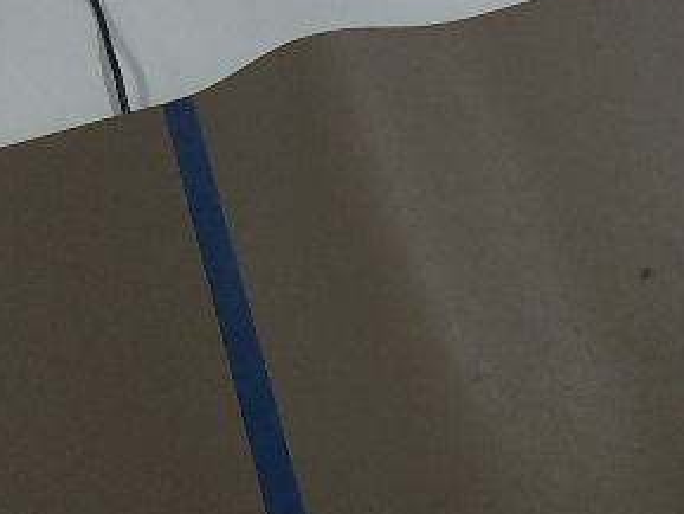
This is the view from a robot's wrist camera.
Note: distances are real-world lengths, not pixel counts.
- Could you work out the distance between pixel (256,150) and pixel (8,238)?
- 8.1 cm
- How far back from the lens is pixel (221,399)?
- 31.8 cm
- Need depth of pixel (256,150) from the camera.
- 36.5 cm
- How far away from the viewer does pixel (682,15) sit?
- 37.2 cm
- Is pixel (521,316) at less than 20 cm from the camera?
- no
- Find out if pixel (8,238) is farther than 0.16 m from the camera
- yes
